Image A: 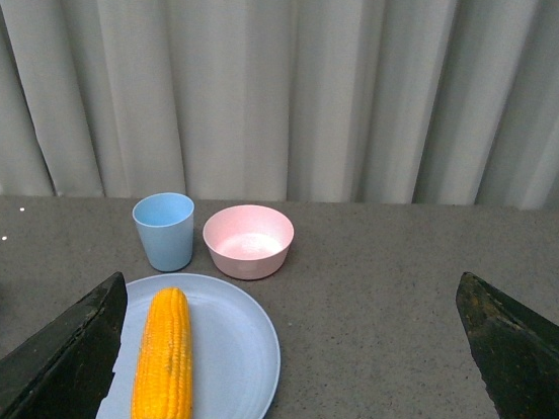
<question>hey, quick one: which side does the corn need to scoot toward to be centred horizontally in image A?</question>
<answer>right</answer>
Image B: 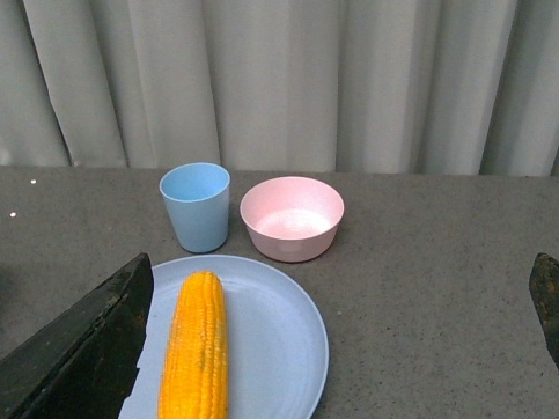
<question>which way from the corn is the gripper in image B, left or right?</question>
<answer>right</answer>
